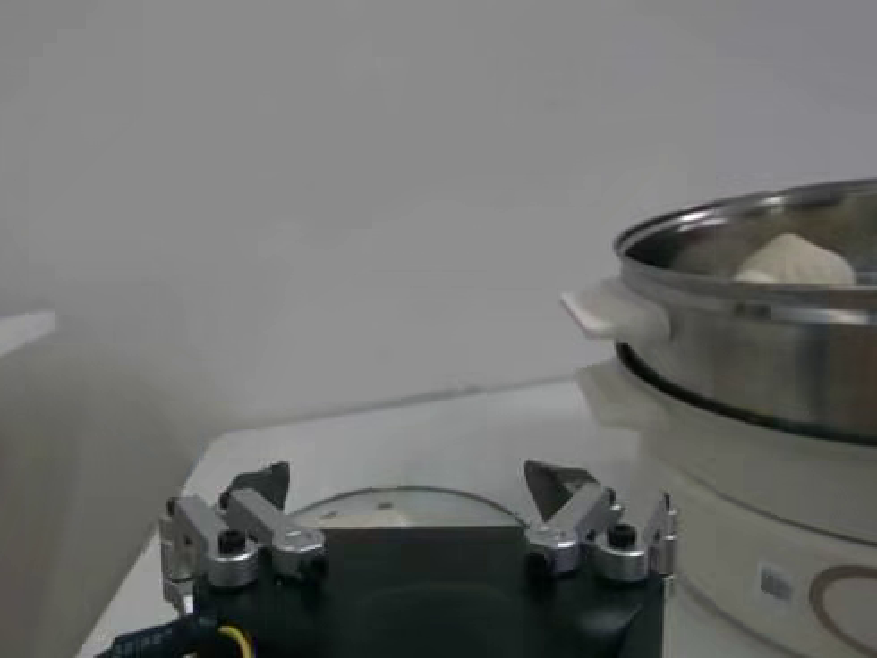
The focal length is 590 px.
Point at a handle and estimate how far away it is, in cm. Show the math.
Position in the image: (616, 315)
Endpoints: (563, 302), (668, 318)
Apparent span = √((668 - 563)² + (318 - 302)²) = 106 px
Real span ≈ 6.6 cm
Distance = focal length × real span / apparent span = 590 × 6.6 / 106 = 36.7 cm
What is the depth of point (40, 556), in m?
0.83
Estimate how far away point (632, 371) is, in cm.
36.9
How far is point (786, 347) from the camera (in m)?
0.27
